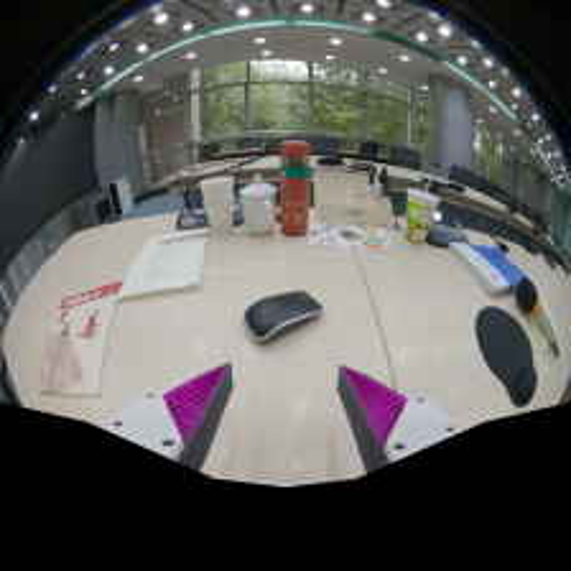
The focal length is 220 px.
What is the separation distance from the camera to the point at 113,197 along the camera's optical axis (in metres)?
2.94

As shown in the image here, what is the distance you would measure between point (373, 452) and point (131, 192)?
17.369 ft

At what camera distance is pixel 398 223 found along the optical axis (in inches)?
23.99

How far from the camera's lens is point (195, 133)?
403.0 centimetres

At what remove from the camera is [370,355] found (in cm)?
26.1

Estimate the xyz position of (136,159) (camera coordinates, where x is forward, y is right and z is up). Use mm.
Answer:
(3504, -3349, 2809)

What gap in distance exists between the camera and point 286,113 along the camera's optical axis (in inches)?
153.07

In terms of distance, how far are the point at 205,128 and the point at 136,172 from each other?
73.70 inches

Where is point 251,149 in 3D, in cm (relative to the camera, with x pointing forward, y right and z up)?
(342.8, -62.1, 242.3)

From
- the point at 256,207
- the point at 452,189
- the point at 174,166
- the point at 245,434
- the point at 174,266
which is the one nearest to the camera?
the point at 245,434

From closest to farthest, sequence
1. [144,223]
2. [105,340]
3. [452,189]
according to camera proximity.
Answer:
[105,340] < [144,223] < [452,189]

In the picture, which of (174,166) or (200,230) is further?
(174,166)

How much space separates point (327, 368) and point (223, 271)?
0.27 meters

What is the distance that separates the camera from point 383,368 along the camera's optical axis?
0.801 feet

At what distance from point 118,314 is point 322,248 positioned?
43.4 centimetres

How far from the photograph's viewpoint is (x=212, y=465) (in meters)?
0.15

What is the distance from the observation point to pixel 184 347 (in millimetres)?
271

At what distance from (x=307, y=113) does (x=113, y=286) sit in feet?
17.33

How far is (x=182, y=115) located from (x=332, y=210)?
209.65 inches

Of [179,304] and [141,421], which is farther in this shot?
[179,304]

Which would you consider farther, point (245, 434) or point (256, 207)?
point (256, 207)

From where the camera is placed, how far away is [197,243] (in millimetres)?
484

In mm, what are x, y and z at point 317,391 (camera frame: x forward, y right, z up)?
(226, 35, -118)
